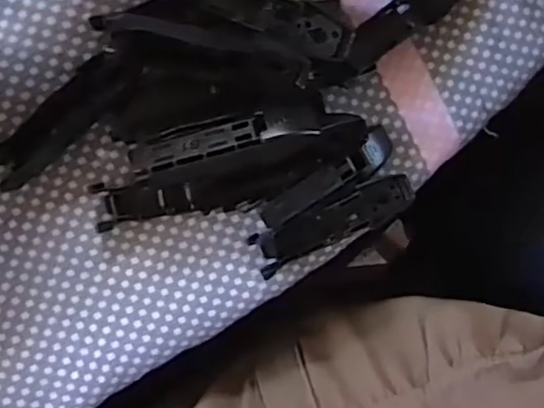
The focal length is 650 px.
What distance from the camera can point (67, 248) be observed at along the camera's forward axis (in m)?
0.27

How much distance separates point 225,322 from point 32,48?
13.0cm

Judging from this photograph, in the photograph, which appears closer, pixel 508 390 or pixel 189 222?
pixel 508 390

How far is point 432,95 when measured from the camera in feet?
0.89

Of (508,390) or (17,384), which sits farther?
(17,384)

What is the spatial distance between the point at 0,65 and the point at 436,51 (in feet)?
0.56

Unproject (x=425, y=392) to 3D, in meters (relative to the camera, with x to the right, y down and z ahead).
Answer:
(0.067, 0.082, 0.275)

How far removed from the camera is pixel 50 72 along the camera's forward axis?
25.8 cm

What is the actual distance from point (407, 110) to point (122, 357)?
0.508 feet

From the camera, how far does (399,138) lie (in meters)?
0.27

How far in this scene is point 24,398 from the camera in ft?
0.88

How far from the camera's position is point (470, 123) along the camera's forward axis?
0.27 m

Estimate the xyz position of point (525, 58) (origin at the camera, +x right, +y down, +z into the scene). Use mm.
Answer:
(108, -61, 272)

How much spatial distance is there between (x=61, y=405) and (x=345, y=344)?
13.0 cm

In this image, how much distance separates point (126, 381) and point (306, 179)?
11.2cm

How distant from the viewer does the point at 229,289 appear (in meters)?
0.27

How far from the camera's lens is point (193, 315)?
0.27m

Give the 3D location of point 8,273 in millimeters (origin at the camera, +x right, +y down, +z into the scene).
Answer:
(-102, 28, 265)

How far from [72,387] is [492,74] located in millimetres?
216

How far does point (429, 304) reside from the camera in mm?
311
